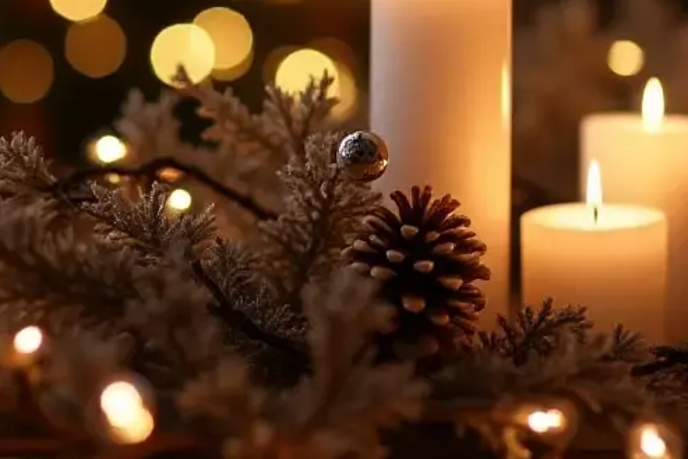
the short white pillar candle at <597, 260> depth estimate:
5.7 feet.
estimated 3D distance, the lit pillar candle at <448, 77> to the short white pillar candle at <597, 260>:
0.4 feet.
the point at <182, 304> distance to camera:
5.0 feet.
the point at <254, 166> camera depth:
6.1 feet.
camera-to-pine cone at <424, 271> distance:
5.3 feet.
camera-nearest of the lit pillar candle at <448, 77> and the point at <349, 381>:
The point at <349, 381>.
